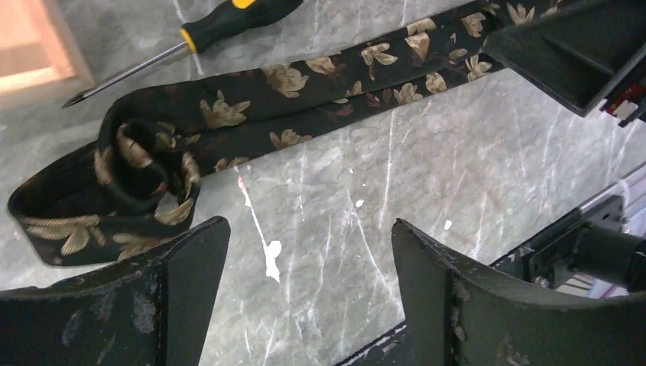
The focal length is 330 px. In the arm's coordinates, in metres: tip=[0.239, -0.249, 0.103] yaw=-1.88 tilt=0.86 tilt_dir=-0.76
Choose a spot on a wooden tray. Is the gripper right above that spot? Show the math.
Wooden tray: pixel (46, 74)
Where the gripper would land: (254, 192)
Gap right in the image ≈ -0.101 m
Gap up in the image ≈ 0.063 m
Image right, in the arm's axes = (cos(yaw), sin(yaw)) = (cos(-1.88), sin(-1.88)) = (-0.304, -0.953)
Image up, in the arm's axes = (-sin(yaw), cos(yaw)) = (0.953, -0.304)
Move = gap right × image right + gap up × image up = -0.101 × (-0.304, -0.953) + 0.063 × (0.953, -0.304) = (0.091, 0.077) m
Goal = tip + move = (0.239, -0.249) + (0.091, 0.077) = (0.330, -0.172) m
Length of the move = √(0.091² + 0.077²) = 0.119 m
Lined up (within 0.02 m)? 0.119 ≥ 0.02, so no
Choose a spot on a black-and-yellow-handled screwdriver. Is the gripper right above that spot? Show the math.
Black-and-yellow-handled screwdriver: pixel (238, 15)
Where the gripper would land: (254, 192)
Gap right in the image ≈ -0.014 m
Gap up in the image ≈ 0.109 m
Image right, in the arm's axes = (cos(yaw), sin(yaw)) = (cos(-1.88), sin(-1.88)) = (-0.304, -0.953)
Image up, in the arm's axes = (-sin(yaw), cos(yaw)) = (0.953, -0.304)
Move = gap right × image right + gap up × image up = -0.014 × (-0.304, -0.953) + 0.109 × (0.953, -0.304) = (0.108, -0.020) m
Goal = tip + move = (0.239, -0.249) + (0.108, -0.020) = (0.347, -0.269) m
Length of the move = √(0.108² + (-0.020)²) = 0.110 m
Lined up (within 0.02 m)? 0.110 ≥ 0.02, so no
